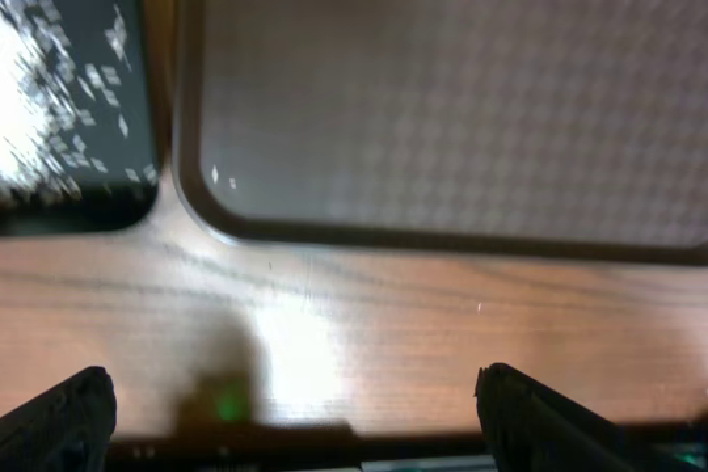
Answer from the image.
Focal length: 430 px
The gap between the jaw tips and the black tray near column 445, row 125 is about 8.5 inches.
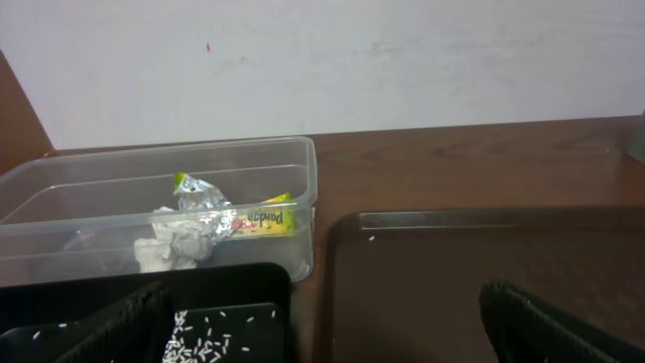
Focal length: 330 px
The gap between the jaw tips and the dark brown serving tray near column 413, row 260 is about 9.9 inches.
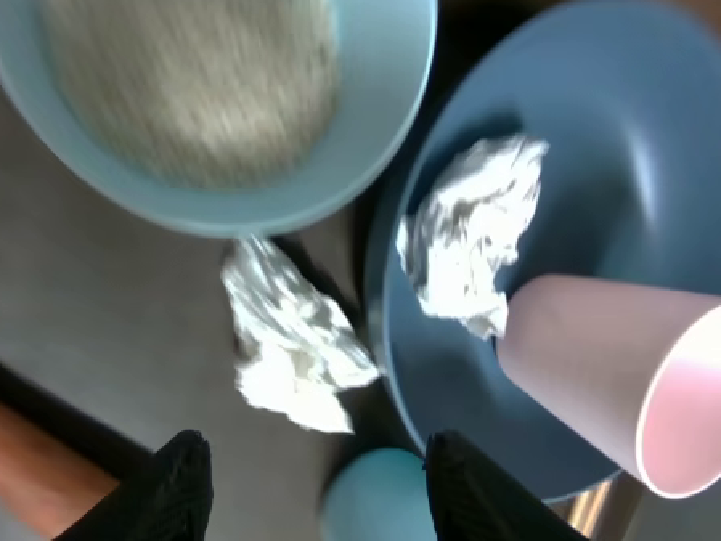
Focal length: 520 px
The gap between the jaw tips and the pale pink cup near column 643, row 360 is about 5.4 inches.
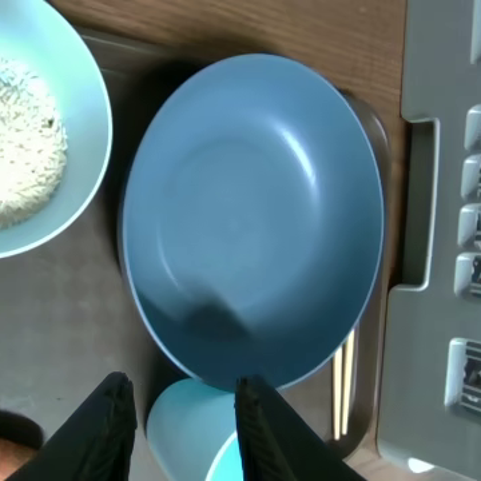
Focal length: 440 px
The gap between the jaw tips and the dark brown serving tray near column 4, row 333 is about 6.5 inches.
